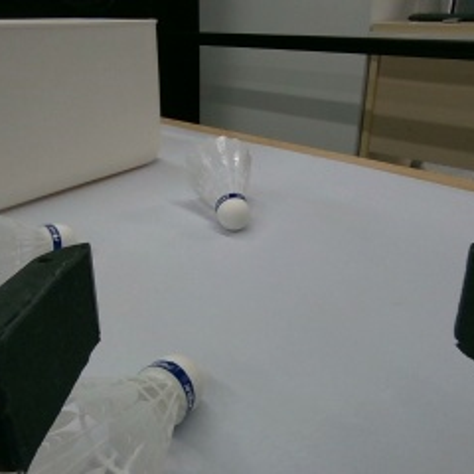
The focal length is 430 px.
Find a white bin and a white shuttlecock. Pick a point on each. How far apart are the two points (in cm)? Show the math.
White bin: pixel (4, 105), depth ≈ 33.9 cm
White shuttlecock: pixel (220, 160), depth ≈ 35.3 cm
Difference in the image plane ≈ 17.5 cm
Depth difference = 35.3 - 33.9 = 1.4 cm
Straight-line distance = sqrt(difference in the image plane^2 + depth difference^2) = sqrt(17.5^2 + 1.4^2) = 17.6 cm
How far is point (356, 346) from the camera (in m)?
0.22
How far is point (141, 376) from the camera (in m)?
0.17
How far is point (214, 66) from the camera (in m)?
1.77
